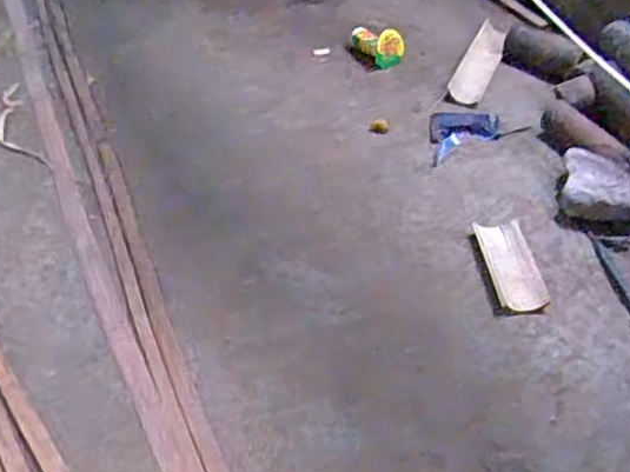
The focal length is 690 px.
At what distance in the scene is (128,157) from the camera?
1.141m

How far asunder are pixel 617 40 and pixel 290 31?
2.273ft

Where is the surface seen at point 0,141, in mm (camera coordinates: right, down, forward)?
(-517, -157, 1167)

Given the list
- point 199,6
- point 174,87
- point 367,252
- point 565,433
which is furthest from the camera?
point 199,6

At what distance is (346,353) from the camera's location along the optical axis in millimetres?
888

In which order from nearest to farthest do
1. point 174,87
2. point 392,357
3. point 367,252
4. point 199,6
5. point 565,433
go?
point 565,433
point 392,357
point 367,252
point 174,87
point 199,6

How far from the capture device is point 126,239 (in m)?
0.999

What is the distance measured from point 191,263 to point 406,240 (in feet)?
1.066

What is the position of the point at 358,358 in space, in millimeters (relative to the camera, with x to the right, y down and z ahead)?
(56, 156, 883)

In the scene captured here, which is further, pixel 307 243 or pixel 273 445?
pixel 307 243

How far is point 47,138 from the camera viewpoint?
1.174 m

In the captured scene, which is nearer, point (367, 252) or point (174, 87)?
point (367, 252)

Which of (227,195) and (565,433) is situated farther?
(227,195)

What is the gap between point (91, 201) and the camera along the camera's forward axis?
3.458 ft

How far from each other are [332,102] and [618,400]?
2.658ft

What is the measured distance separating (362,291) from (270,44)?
73.8 centimetres

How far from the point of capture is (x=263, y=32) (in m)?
1.504

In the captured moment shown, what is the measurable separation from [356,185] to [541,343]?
43.0 cm

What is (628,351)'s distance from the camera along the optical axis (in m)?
0.860

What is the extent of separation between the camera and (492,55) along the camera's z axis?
4.465 ft

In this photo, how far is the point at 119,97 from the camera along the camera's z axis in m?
1.271

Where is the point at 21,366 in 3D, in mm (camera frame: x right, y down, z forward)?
(-348, 155, 850)

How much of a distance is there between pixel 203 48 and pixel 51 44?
31.3cm
